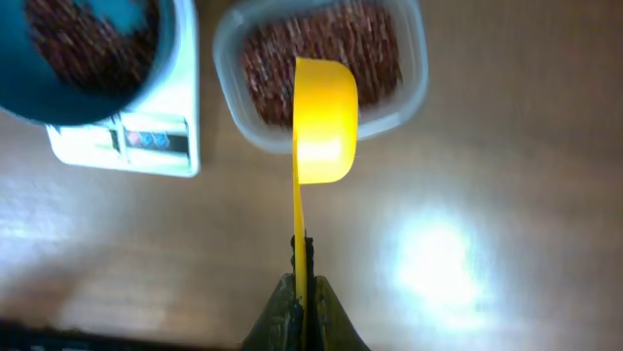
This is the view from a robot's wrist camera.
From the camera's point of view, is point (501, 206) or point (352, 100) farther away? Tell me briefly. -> Point (501, 206).
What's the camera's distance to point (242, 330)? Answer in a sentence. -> It's 41.6 cm away.
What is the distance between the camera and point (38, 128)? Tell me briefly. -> Around 34.1 cm.
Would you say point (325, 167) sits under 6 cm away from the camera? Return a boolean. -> false
